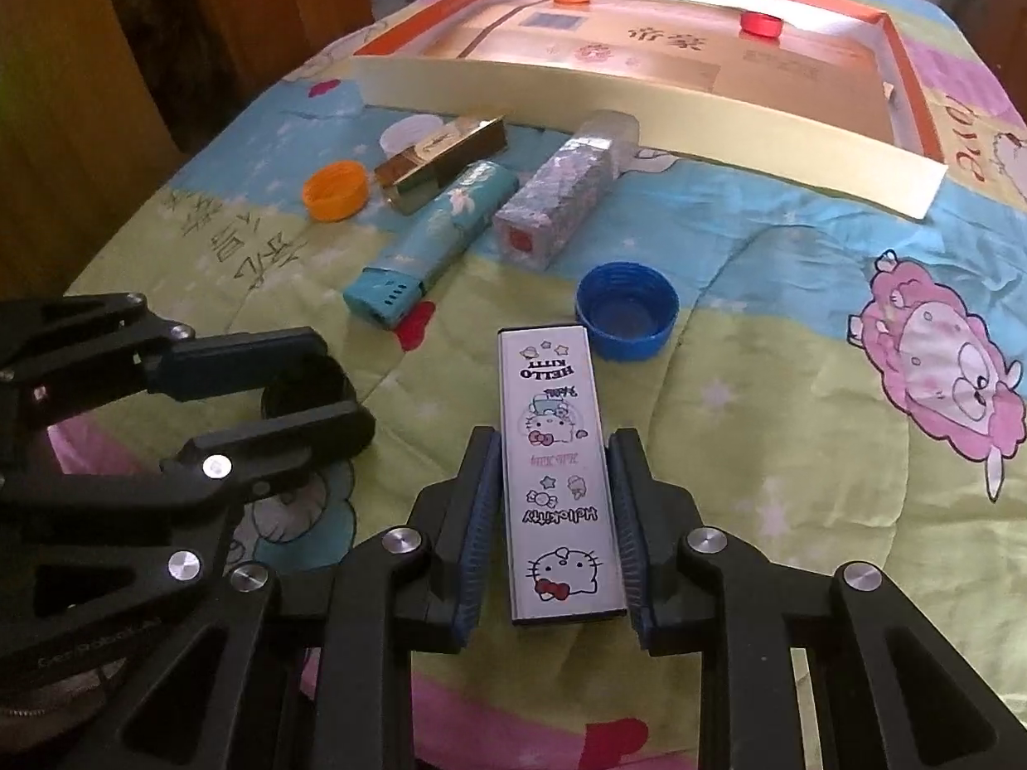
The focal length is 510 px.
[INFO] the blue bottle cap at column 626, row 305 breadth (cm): 3.1
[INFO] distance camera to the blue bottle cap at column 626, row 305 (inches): 6.3
